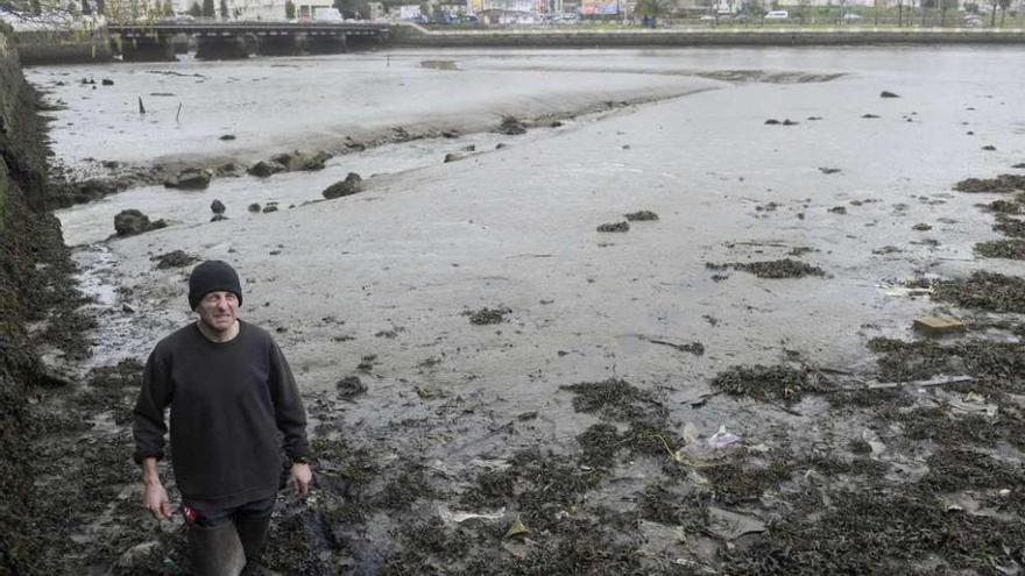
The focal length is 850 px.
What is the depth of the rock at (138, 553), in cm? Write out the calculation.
Edge pixels: (118, 565), (159, 542)
Physical size: about 24.9 cm
Size in the image = sqrt((159 - 118)^2 + (565 - 542)^2) = 47 px
Depth = focal length * physical size / size in the image = 850 * 24.9 / 47 = 450.3 cm
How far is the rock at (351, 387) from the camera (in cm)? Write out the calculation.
Edge pixels: (336, 387), (367, 388)
Physical size: about 25.3 cm
Size in the image = sqrt((367 - 336)^2 + (388 - 387)^2) = 31 px
Depth = focal length * physical size / size in the image = 850 * 25.3 / 31 = 693.7 cm
